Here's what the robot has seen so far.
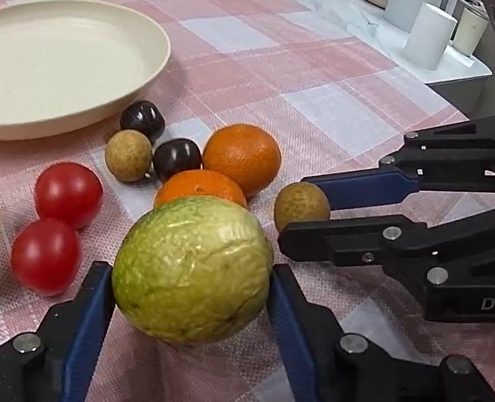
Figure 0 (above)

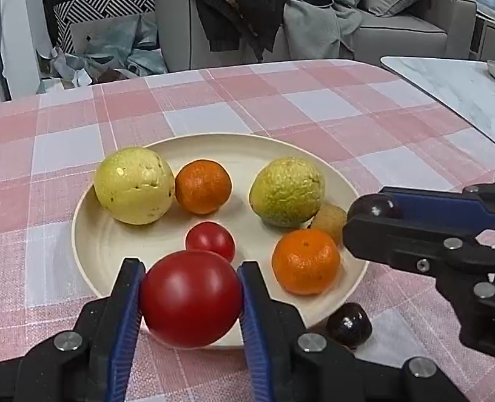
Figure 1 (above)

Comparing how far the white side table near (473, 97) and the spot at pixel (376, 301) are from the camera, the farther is the white side table near (473, 97).
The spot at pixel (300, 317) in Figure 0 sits 9.5 cm from the camera.
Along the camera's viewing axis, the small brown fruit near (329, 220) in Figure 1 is 28.1 cm out.
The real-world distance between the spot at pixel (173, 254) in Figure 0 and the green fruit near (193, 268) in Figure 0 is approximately 0.7 cm.
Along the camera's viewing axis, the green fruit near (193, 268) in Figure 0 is 10.4 cm out.
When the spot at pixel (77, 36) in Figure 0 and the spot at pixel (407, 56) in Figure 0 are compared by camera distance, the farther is the spot at pixel (407, 56) in Figure 0.
